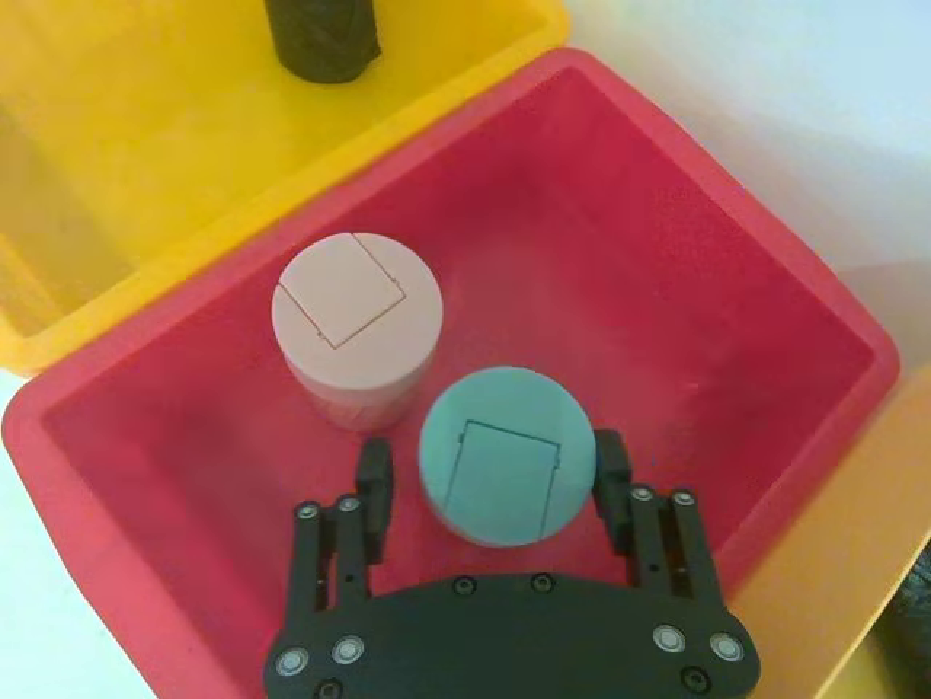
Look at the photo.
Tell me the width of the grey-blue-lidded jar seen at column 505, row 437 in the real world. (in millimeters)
51 mm
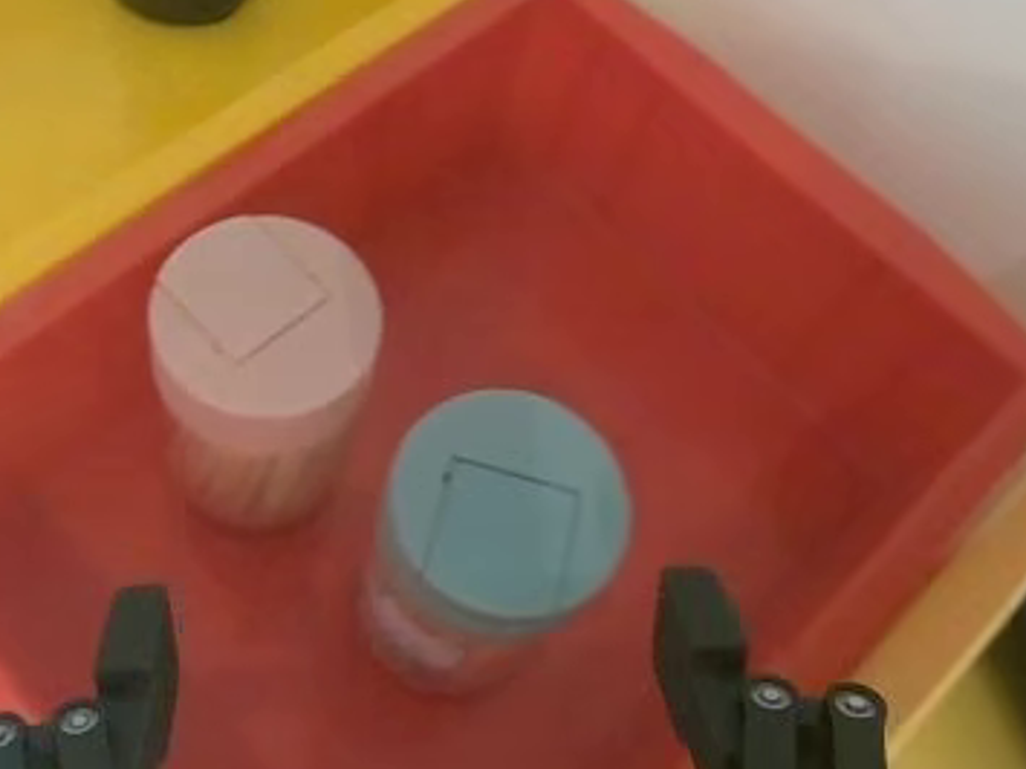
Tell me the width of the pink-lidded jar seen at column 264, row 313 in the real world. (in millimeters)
45 mm
